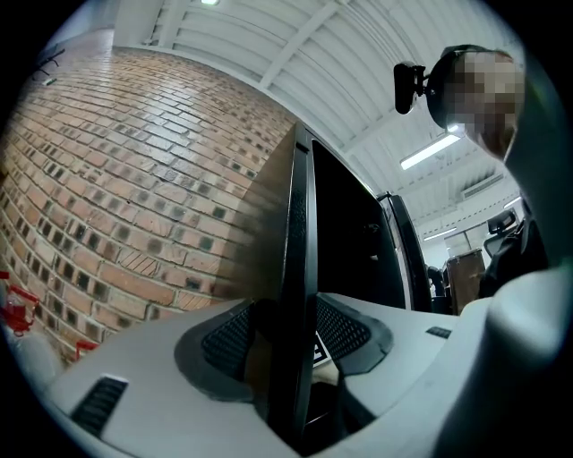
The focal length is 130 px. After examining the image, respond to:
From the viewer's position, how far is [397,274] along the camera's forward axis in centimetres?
28.5

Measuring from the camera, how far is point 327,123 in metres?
1.648

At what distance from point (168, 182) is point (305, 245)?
1.723 ft

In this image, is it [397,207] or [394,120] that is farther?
[394,120]

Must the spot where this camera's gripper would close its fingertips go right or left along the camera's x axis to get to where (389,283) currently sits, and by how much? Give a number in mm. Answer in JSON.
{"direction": "right", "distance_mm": 259}

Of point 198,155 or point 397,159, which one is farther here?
point 397,159

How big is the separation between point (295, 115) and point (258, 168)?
1.116 meters

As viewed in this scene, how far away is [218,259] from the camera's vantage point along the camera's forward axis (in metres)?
0.399

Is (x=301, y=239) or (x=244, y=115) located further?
(x=244, y=115)

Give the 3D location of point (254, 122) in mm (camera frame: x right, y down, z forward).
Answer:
(-217, -704, 762)

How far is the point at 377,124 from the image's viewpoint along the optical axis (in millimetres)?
1474

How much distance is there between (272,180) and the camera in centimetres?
18.7

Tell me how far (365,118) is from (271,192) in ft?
7.645

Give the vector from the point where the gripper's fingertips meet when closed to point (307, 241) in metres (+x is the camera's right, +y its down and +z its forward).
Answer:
(0.010, -0.040, 0.008)

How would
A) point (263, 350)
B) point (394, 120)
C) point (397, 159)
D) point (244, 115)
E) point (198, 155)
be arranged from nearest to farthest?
point (263, 350) → point (198, 155) → point (244, 115) → point (394, 120) → point (397, 159)

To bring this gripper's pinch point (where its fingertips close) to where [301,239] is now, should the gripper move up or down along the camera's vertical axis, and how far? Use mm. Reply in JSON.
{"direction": "up", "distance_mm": 42}

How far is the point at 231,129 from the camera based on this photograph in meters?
0.620

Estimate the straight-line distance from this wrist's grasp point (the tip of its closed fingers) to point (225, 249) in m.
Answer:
0.355

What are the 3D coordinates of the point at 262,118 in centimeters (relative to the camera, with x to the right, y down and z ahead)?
(-17.9, -80.0, 83.3)

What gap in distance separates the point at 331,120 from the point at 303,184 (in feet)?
7.125

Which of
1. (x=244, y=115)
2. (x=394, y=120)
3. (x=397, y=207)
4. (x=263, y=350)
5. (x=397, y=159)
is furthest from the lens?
(x=397, y=159)

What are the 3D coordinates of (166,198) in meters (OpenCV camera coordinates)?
(-0.394, -0.094, 0.354)

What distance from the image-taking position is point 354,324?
6.1cm

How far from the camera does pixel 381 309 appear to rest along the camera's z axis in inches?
2.60

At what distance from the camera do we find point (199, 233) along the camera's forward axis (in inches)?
15.31

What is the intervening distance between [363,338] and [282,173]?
0.563 feet

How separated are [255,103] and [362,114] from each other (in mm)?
1570
